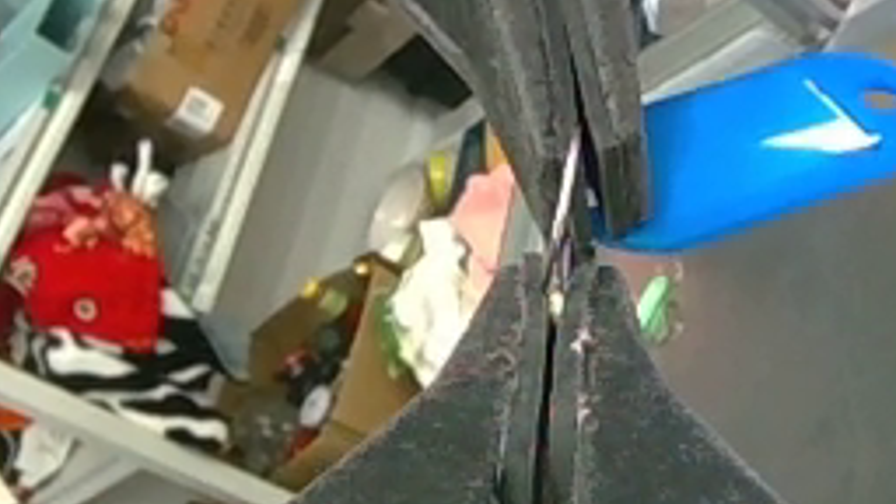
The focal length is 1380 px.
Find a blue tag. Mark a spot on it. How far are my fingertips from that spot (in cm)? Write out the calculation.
Where the fingertips would meet: pixel (565, 298), depth ≈ 14.9 cm
Blue tag: pixel (761, 155), depth ≈ 14.8 cm
Forward = object depth - fingertip depth = 14.8 - 14.9 = -0.1 cm
Right of the fingertips ≈ 2.1 cm
Down from the fingertips ≈ -1.5 cm
Distance = √(forward² + right² + down²) = √((-0.1)² + 2.1² + (-1.5)²) = 2.6 cm
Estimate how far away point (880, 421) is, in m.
0.599
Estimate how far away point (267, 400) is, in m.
2.147
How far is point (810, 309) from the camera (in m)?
0.675
